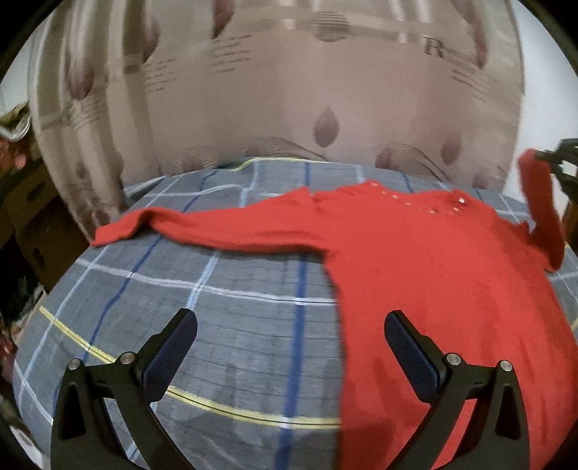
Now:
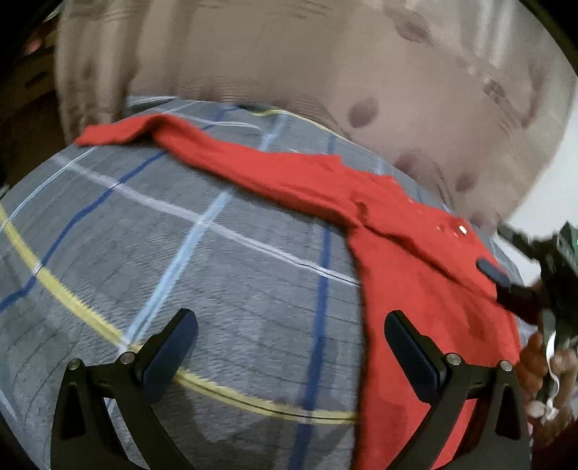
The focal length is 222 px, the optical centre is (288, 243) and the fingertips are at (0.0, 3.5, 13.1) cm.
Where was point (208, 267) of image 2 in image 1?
[204, 321]
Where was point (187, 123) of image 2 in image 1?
[172, 208]
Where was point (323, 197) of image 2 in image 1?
[293, 233]
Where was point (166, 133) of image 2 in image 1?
[159, 221]
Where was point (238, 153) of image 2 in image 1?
[217, 219]
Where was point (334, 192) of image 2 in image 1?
[304, 223]
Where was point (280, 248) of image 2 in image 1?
[260, 291]
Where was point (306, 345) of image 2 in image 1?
[285, 366]
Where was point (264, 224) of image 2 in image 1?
[246, 274]
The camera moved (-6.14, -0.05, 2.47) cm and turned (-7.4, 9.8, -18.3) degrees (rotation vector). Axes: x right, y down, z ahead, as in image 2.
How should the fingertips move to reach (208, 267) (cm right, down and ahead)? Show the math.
Same point in image 1: (204, 321)
Lens distortion: too large to triangulate
Estimated depth ≈ 13.5 cm
Right of the camera ≈ -5.2 cm
Down from the camera ≈ 1.6 cm
From the fingertips = (right, down, depth) - fingertips = (-5.2, 1.6, 13.5) - (0.0, 3.5, 13.1) = (-5.2, -1.9, 0.4) cm
Between the fingers? no
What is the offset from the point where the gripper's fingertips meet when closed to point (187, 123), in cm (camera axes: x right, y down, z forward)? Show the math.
Same point in image 1: (172, 208)
Lens distortion: noticeable, but triangulation still works here
Without the rotation = (172, 208) rotated by (7.4, -9.8, 18.3) degrees = (138, 125)
Parallax in x = 138 - 187 = -49 px
Pixels from centre = 138 - 288 = -150 px
Depth = (focal length · move right - pixels from centre · move ahead) / parallax = (222 · (-6.14) - (-150) · 2.47) / (-49) = (-1363.08 - (-370.5)) / (-49) = -992.58 / (-49) = 20.3 cm
Right of the camera ≈ -11.3 cm
Down from the camera ≈ -13.4 cm
From the fingertips = (right, down, depth) - fingertips = (-11.3, -13.4, 20.3) - (0.0, 3.5, 13.1) = (-11.3, -16.9, 7.2) cm
Between the fingers? no
